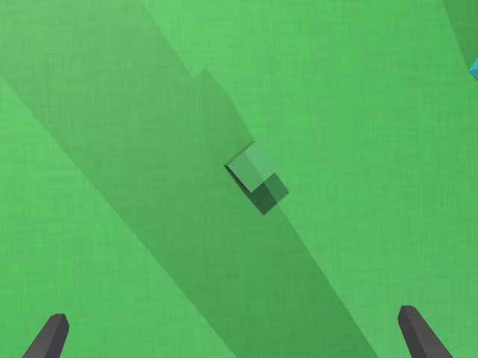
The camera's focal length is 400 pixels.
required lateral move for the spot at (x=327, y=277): Right.
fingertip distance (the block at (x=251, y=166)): 0.09m.
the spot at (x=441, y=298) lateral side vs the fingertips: Right.
